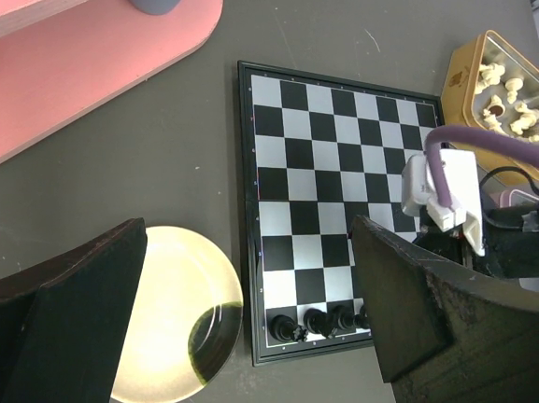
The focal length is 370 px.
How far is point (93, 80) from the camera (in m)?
0.33
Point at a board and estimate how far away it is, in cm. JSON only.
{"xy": [330, 142], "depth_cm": 42.9}
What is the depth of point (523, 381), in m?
0.06
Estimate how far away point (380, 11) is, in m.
0.55
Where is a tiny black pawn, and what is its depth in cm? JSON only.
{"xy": [284, 330], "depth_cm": 34.6}
